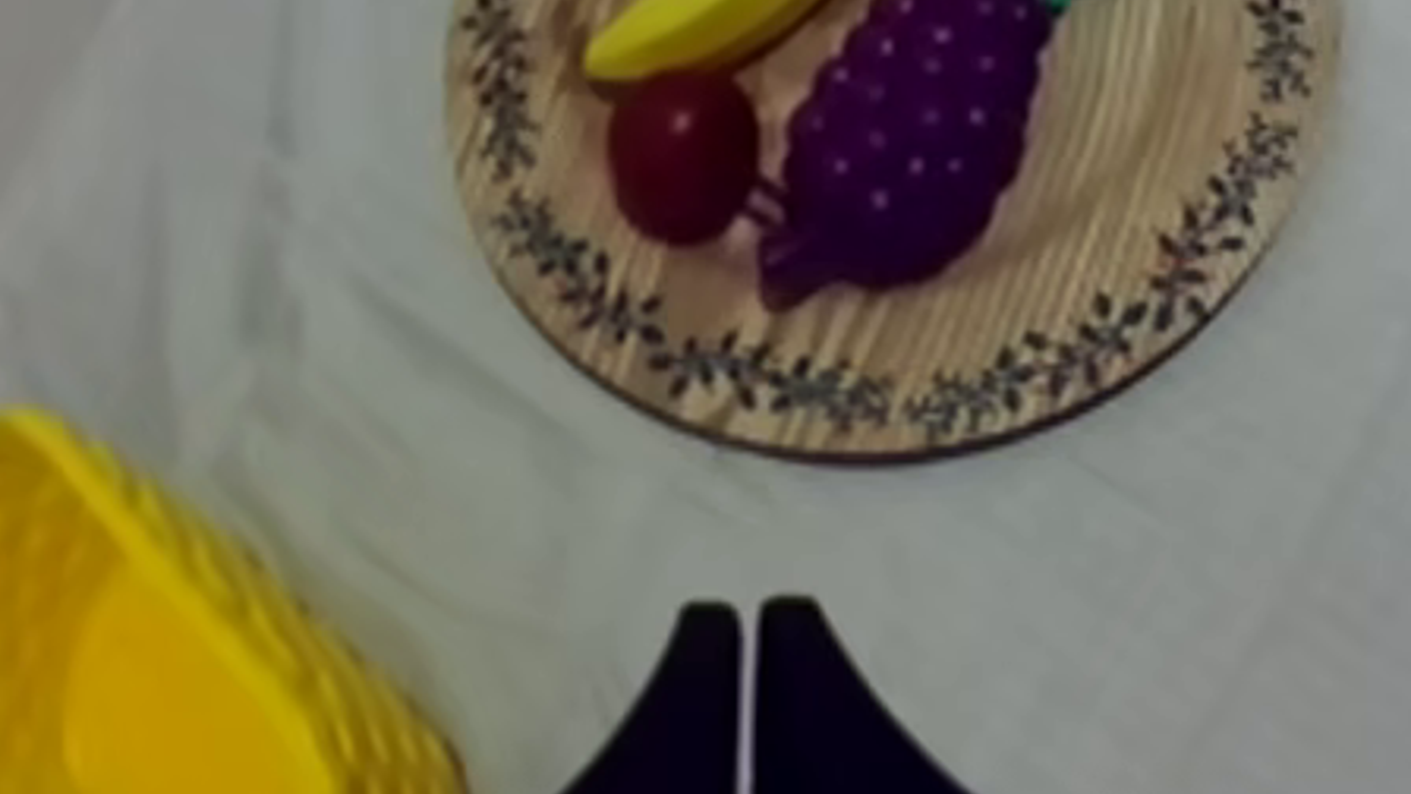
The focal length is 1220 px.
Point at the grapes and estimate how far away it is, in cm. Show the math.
Location: (921, 115)
Endpoints: (810, 95), (1024, 145)
Apparent size = √((1024 - 810)² + (145 - 95)²) = 220 px
True size ≈ 7.1 cm
Depth = focal length × true size / apparent size = 1220 × 7.1 / 220 = 39.4 cm
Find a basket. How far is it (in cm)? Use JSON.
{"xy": [102, 729], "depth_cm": 44.5}
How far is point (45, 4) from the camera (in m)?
0.531
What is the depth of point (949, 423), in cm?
37.6
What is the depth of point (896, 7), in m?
0.384
